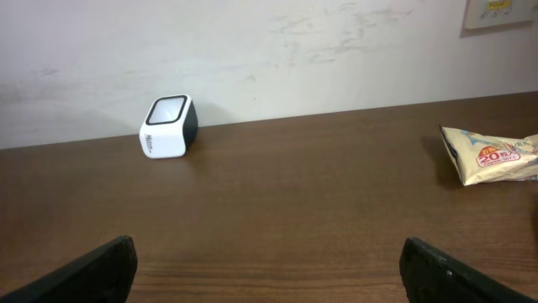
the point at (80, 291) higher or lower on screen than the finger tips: lower
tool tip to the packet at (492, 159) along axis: 22.5cm
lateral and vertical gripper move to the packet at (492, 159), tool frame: 27.3cm to the right, then 7.5cm down
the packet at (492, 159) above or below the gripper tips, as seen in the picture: above
